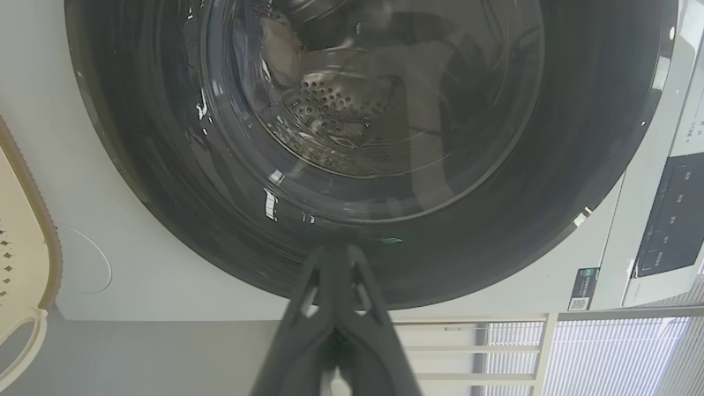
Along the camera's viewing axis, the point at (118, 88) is 34.9 centimeters out.
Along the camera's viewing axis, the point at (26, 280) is 40.3 centimeters out.
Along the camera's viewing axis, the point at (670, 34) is 30.5 centimeters out.
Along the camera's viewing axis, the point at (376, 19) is 37.4 centimeters out.
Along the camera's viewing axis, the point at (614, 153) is 34.9 centimeters out.
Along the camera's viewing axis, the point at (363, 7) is 37.0 centimeters out.
